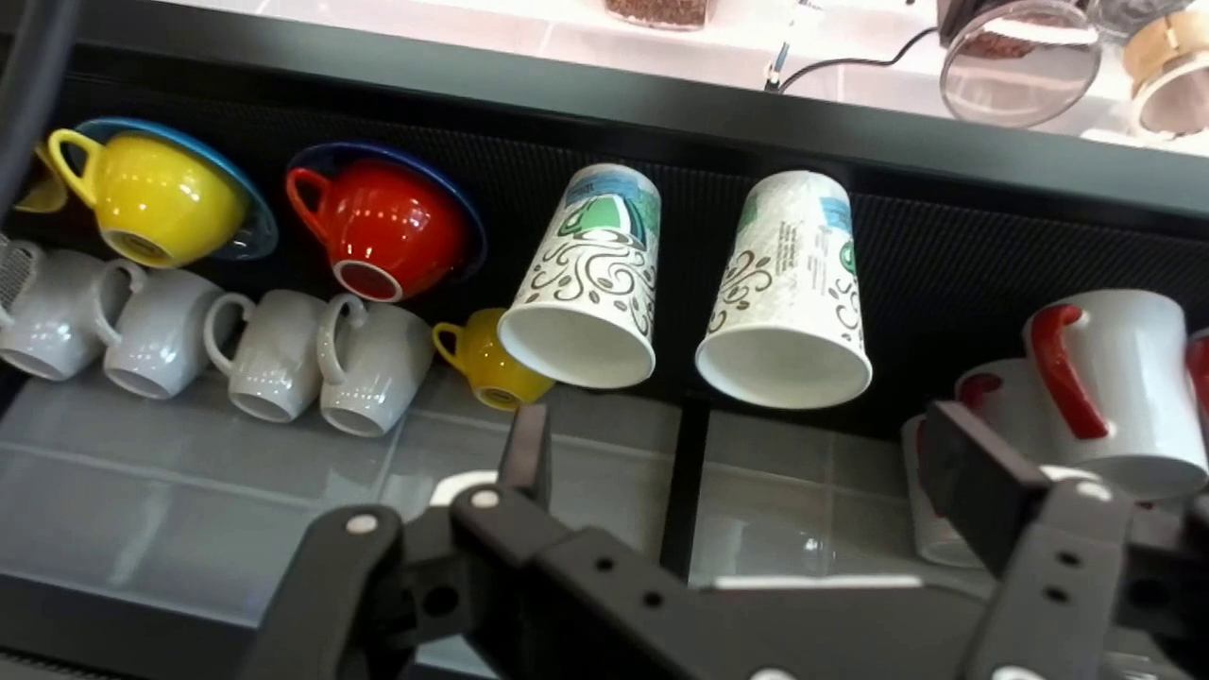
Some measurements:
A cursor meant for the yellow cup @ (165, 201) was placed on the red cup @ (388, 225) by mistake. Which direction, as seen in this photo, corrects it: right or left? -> left
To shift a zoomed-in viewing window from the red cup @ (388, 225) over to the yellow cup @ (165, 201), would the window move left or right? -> left
